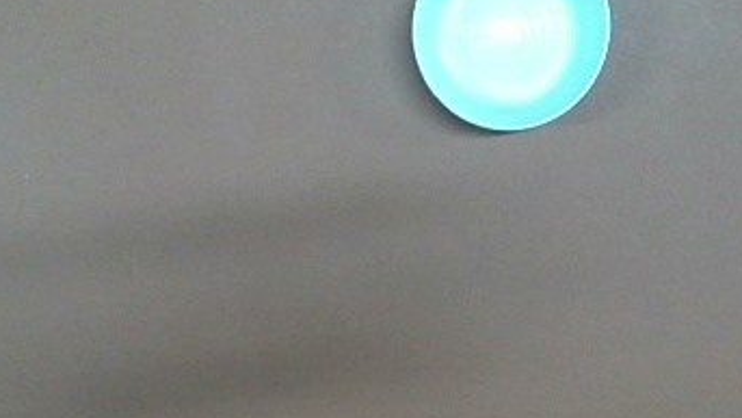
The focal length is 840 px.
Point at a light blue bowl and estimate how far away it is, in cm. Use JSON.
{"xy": [509, 18], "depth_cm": 53.5}
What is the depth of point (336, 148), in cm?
56.6
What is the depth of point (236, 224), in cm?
58.0
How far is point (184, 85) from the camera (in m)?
0.56
